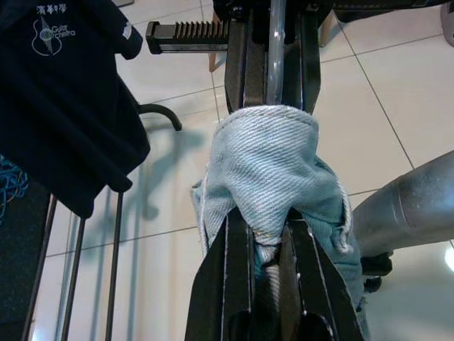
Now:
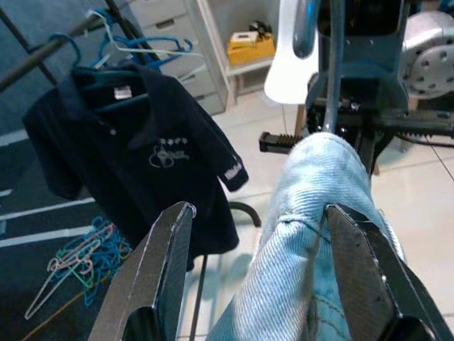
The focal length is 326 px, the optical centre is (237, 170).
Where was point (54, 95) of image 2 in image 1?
out of view
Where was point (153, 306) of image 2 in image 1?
on the gripper
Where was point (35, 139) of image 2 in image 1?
out of view
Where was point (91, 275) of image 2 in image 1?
out of view
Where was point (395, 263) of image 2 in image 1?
on the gripper
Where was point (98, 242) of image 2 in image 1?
out of view
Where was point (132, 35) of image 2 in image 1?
out of view
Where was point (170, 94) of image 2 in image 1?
out of view
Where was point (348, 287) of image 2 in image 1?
on the gripper
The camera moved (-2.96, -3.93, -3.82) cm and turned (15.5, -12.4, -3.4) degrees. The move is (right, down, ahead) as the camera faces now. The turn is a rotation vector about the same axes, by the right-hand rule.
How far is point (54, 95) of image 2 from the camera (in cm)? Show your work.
Match in image 1: out of view, so can't triangulate
Depth ≈ 62.5 cm
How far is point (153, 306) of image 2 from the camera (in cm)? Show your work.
Match in image 1: it moves with the camera, so can't triangulate
Depth ≈ 6.6 cm
